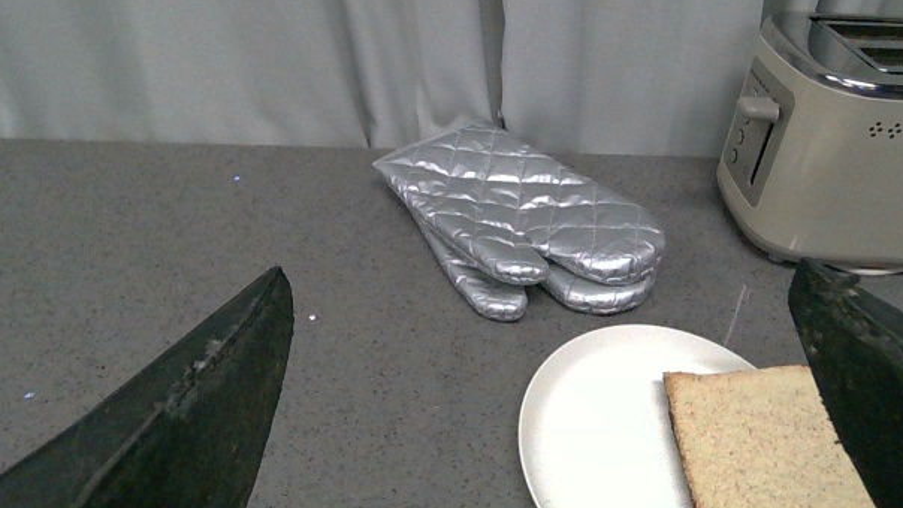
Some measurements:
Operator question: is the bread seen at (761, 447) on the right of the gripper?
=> Yes
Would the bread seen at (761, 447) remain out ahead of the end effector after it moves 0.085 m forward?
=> Yes
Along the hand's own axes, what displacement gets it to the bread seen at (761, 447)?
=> Right by 0.165 m, then down by 0.263 m, then forward by 0.152 m
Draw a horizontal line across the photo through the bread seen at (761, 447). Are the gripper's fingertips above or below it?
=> Above
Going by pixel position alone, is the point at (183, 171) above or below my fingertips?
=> Above
